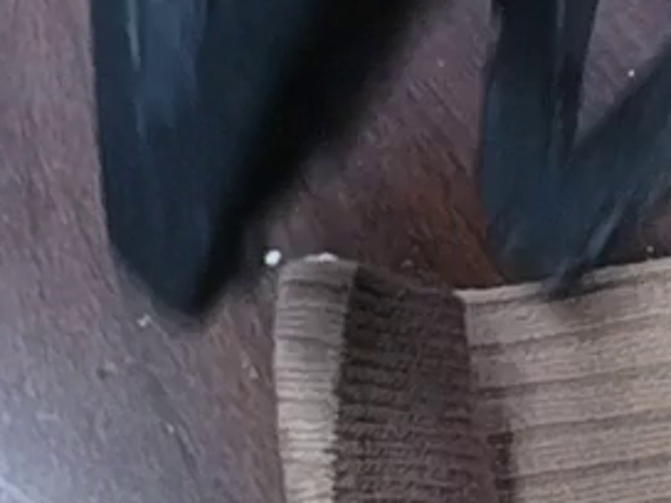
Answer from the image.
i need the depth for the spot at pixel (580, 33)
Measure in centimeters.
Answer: 10.0cm.
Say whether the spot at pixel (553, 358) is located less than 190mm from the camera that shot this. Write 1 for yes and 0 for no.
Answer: 1
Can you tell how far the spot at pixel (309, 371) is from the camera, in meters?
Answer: 0.107m.
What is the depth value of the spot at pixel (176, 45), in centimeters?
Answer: 5.5cm.
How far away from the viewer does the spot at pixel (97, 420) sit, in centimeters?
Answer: 11.2cm.
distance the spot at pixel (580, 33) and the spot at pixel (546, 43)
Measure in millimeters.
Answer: 5mm.
